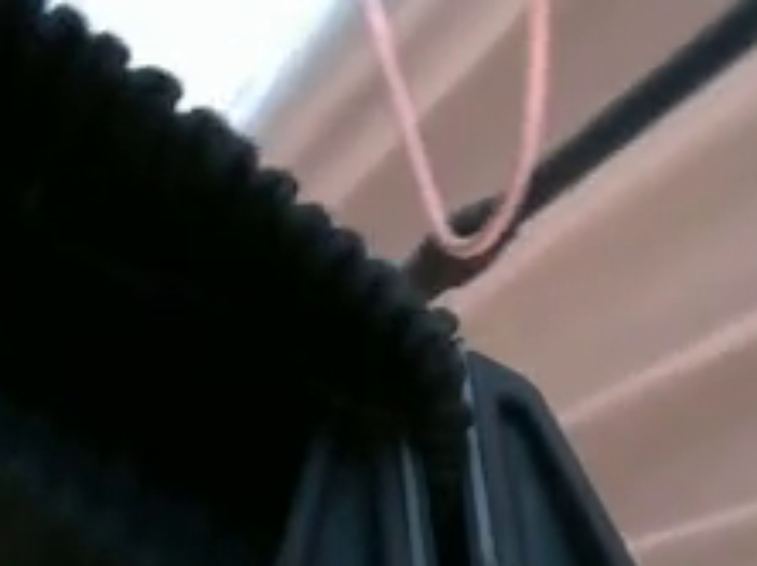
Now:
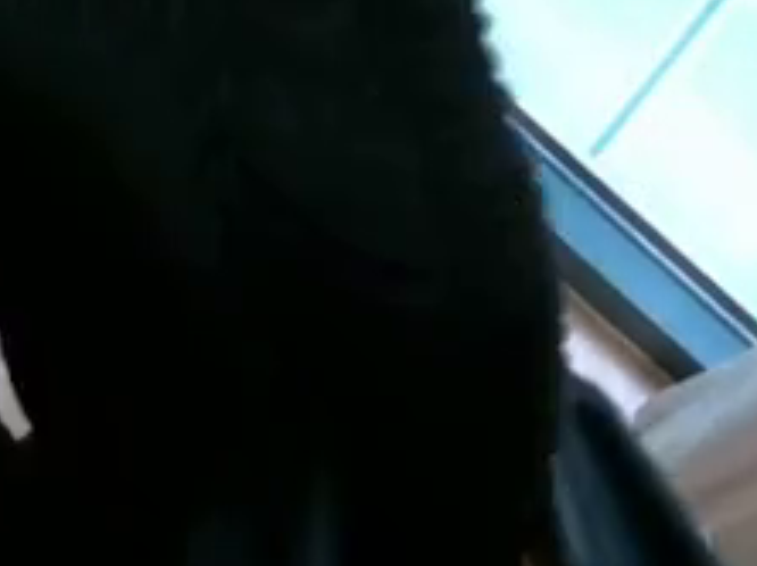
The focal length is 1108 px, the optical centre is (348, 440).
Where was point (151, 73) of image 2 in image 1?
moved
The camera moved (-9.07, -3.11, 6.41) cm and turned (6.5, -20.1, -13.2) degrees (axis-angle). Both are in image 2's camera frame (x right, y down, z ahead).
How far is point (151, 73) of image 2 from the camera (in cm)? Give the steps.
In image 1: it moved, so can't triangulate
Depth by eye ≈ 10.9 cm
